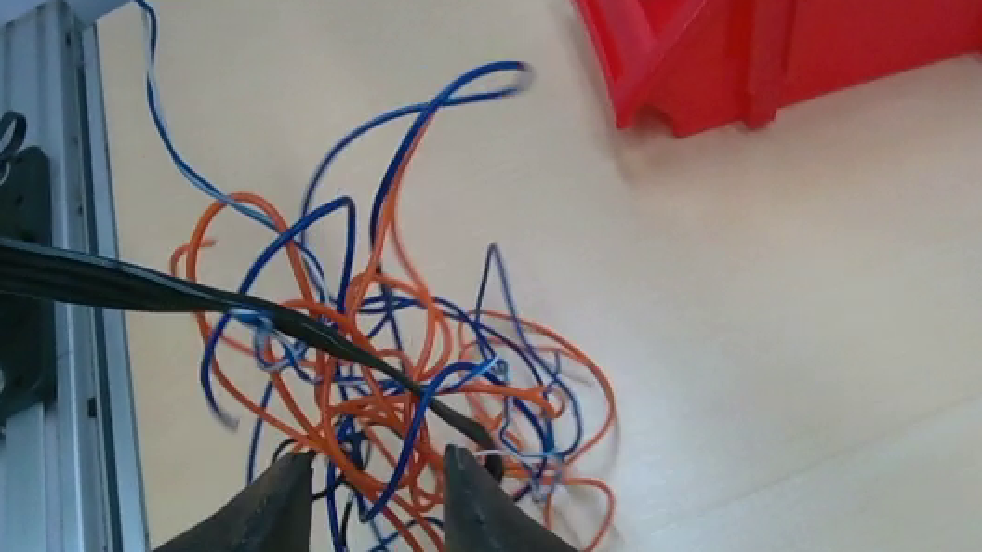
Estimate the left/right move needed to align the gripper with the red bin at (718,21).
11.6 cm right
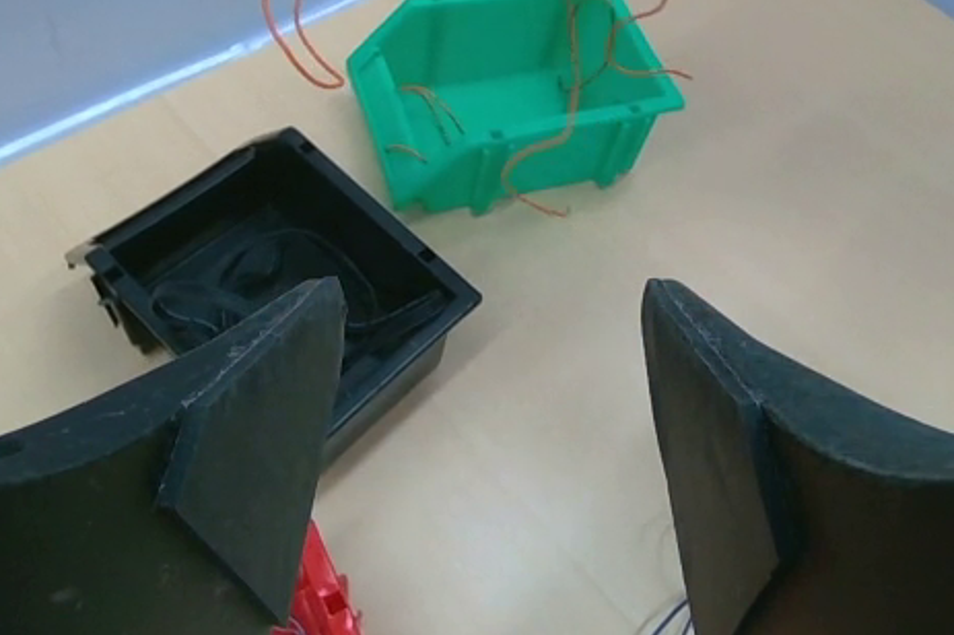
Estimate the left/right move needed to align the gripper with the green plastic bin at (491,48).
1.4 cm left
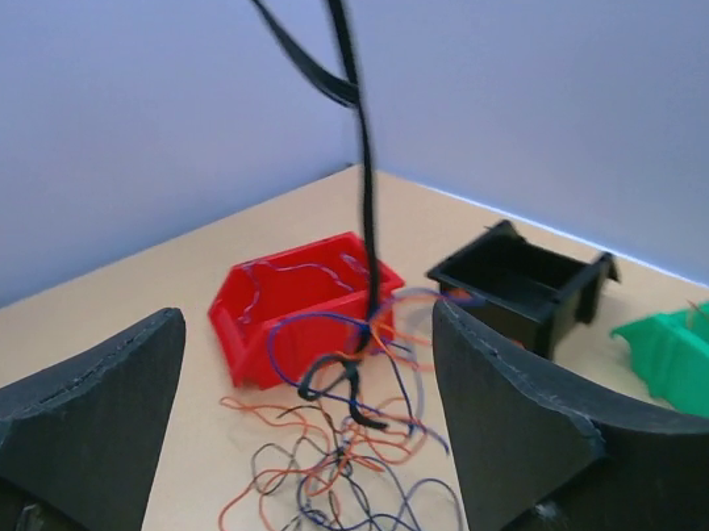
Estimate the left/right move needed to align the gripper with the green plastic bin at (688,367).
28.8 cm right
